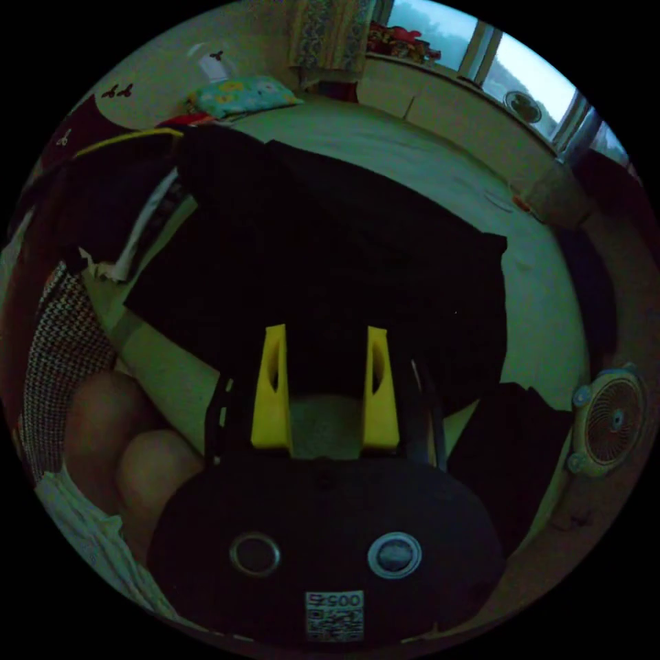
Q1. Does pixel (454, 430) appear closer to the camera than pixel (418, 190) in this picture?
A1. yes

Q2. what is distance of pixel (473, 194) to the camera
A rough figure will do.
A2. about 500 millimetres

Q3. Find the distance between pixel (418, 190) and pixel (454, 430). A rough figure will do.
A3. about 581 millimetres

